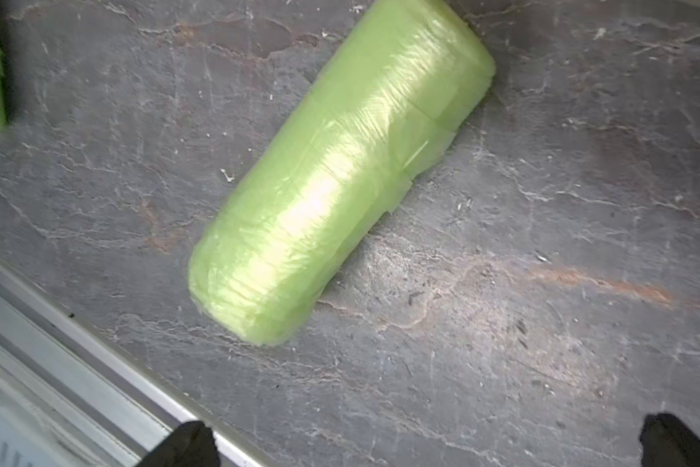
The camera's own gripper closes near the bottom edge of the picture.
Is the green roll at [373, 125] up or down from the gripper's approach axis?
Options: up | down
up

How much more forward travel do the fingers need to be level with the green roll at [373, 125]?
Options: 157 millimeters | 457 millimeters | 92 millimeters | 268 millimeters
92 millimeters

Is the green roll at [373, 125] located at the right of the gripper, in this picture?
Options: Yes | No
No

